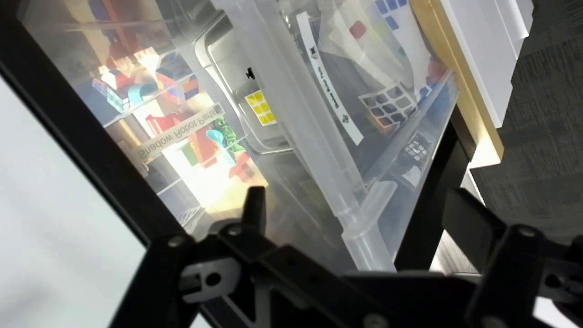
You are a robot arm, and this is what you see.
Find the distance between point (51,211) and the camera.
[a] 6.6 cm
[b] 13.9 cm
[b]
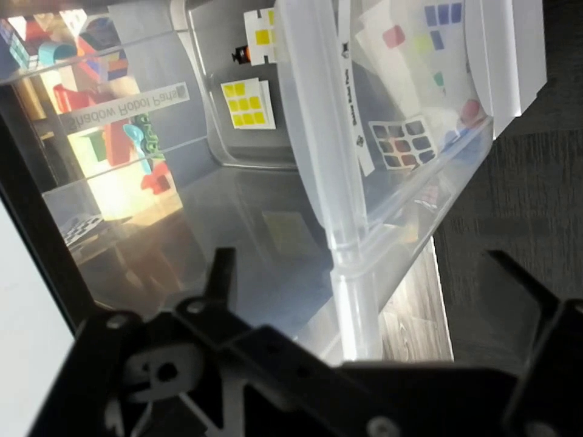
Find the distance between point (566,122) and the camera.
[a] 76.7 cm
[b] 48.4 cm
[c] 193.3 cm
[d] 121.8 cm
[d]
